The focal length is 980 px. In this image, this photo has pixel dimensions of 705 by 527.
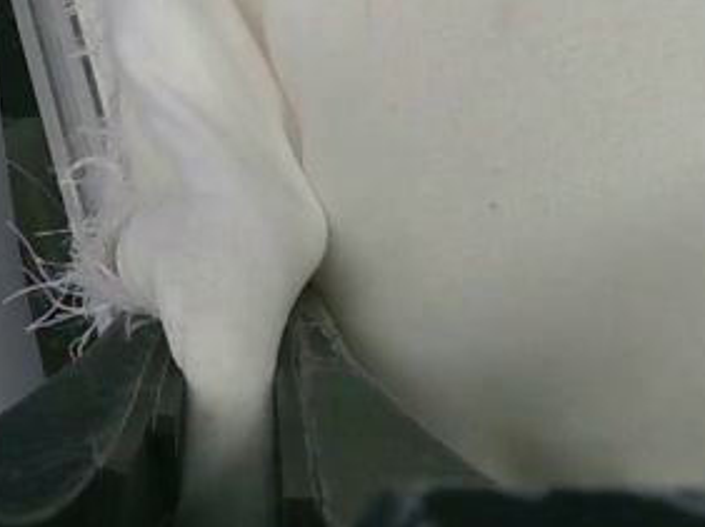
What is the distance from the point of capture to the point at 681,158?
155 mm

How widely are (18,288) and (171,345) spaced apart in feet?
1.43

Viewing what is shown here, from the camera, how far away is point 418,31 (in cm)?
16.1

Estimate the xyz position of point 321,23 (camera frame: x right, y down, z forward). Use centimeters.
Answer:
(-0.6, -4.0, 16.2)

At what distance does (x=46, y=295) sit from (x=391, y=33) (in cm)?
42.8

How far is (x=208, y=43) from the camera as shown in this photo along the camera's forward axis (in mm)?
153

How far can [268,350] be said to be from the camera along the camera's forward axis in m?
0.12

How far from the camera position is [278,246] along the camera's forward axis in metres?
0.14

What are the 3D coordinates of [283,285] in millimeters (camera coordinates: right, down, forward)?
(-10, 3, 131)

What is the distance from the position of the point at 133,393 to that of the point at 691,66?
102 mm

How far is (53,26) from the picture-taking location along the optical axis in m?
0.54

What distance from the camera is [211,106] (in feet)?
0.48

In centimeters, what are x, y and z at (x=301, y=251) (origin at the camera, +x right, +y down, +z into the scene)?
(-0.8, -0.2, 13.9)

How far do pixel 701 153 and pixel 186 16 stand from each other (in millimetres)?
83

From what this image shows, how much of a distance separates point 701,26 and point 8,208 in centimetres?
45.0

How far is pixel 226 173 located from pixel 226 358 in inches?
1.38

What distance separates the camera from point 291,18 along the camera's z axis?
0.16 m

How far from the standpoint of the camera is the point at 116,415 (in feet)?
0.31
